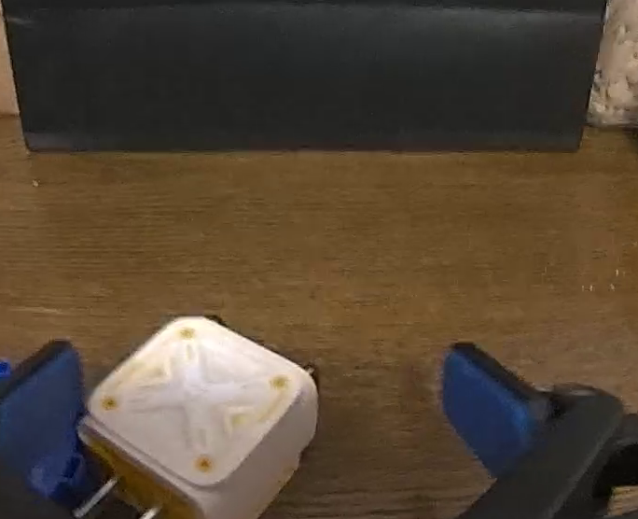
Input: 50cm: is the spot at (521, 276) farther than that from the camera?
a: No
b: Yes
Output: a
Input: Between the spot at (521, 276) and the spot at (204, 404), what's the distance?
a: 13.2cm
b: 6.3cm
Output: a
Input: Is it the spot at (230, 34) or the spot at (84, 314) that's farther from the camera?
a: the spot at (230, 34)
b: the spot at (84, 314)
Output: a
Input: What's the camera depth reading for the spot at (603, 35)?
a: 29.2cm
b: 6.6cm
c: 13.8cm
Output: a
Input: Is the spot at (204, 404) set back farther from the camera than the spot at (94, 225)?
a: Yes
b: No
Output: b
